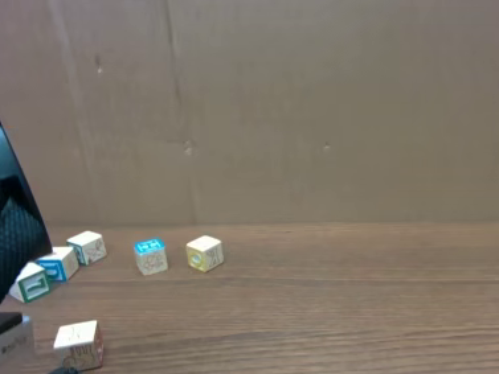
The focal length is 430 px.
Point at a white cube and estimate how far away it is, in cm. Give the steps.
Pixel: (31, 287)
Edges: (22, 301), (43, 269)
Apparent size = √((43 − 22)² + (301 − 269)²) = 38 px
Real size ≈ 3.8 cm
Distance from the camera = focal length × real size ÷ apparent size = 430 × 3.8 ÷ 38 = 43.0 cm
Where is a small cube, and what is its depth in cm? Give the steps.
Pixel: (204, 251)
Edges: (189, 261), (222, 244)
Apparent size = √((222 − 189)² + (261 − 244)²) = 37 px
Real size ≈ 4.4 cm
Distance from the camera = focal length × real size ÷ apparent size = 430 × 4.4 ÷ 37 = 51.1 cm
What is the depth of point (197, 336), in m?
0.400
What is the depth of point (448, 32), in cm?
53.2
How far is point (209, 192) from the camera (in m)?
0.624
